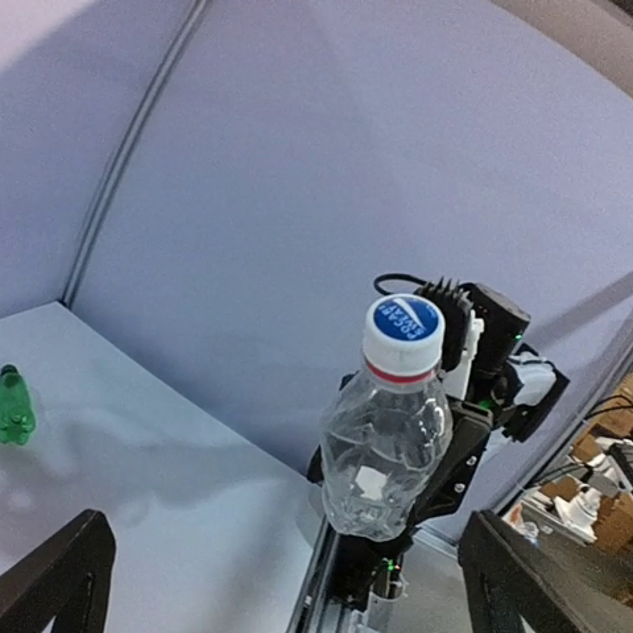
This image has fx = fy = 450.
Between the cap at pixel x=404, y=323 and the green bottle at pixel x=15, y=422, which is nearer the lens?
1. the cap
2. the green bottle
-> 1
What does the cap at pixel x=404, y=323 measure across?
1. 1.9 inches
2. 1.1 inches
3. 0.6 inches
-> 2
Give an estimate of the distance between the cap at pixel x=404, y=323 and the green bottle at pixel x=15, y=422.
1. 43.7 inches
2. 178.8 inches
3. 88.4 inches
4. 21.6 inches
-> 4
